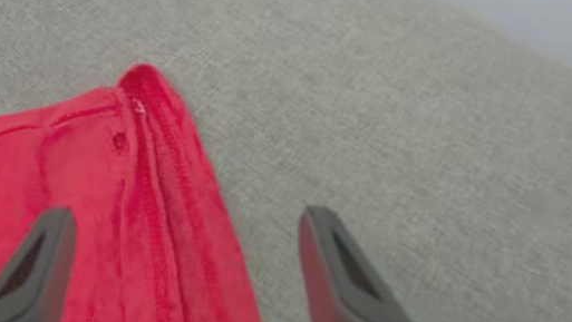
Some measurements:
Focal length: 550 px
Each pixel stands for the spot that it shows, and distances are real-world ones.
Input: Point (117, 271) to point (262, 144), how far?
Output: 8.3 centimeters
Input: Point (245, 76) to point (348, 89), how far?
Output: 4.8 centimeters
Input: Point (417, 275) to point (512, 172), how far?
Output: 7.0 centimeters
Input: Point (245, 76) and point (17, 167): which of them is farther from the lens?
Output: point (245, 76)
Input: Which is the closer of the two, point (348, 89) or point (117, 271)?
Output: point (117, 271)
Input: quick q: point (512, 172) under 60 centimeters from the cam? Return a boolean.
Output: true
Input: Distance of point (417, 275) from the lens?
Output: 23.0 centimeters
